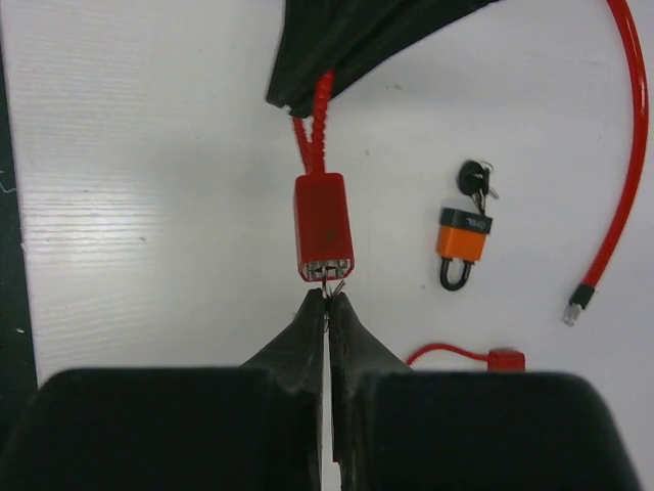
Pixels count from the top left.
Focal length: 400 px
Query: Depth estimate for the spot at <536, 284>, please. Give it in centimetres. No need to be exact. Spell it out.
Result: forty-one centimetres
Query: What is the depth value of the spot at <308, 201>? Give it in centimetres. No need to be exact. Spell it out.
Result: thirteen centimetres
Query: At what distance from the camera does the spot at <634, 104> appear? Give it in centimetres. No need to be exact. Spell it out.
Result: forty-four centimetres
